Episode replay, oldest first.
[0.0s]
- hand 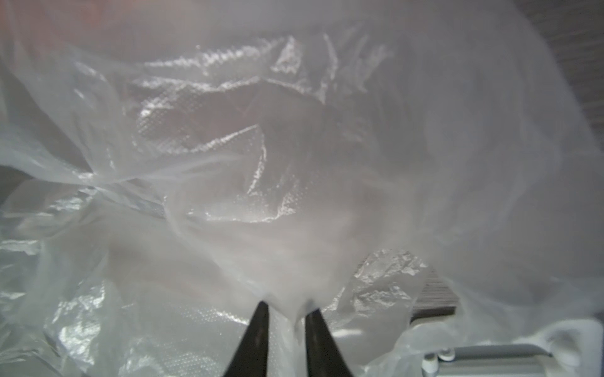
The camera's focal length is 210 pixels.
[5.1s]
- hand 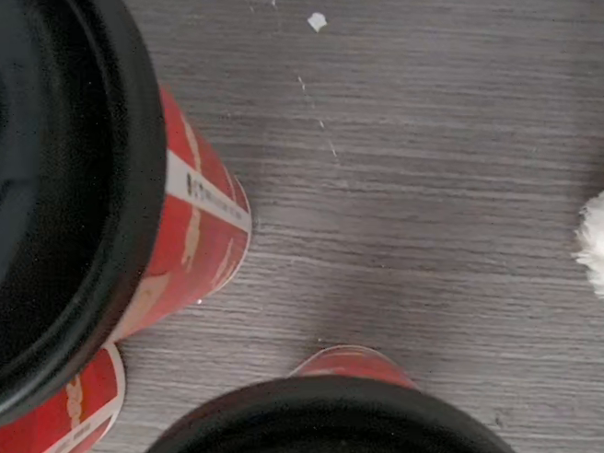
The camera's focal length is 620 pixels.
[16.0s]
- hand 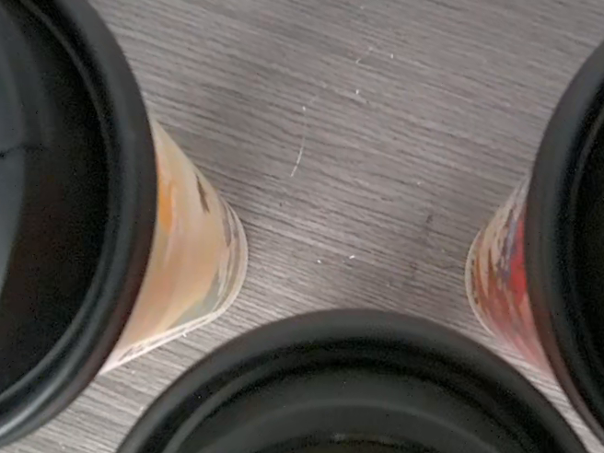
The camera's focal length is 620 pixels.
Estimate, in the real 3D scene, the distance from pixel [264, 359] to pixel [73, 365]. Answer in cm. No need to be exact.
About 3 centimetres.
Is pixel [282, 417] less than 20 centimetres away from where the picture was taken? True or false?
True.
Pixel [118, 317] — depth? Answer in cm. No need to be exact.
About 11 centimetres.
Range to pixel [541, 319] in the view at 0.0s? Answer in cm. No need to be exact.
About 15 centimetres.
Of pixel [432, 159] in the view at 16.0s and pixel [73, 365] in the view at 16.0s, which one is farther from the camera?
Pixel [432, 159] in the view at 16.0s.
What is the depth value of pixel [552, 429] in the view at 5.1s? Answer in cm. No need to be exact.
About 25 centimetres.
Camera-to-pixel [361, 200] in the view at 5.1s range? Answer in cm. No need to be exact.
About 27 centimetres.
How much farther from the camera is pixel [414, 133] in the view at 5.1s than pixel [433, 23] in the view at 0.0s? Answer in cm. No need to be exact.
15 centimetres.
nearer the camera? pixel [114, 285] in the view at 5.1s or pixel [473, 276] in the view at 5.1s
Pixel [114, 285] in the view at 5.1s.
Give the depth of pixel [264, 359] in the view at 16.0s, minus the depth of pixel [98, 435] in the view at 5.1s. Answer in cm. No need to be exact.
-16 centimetres.
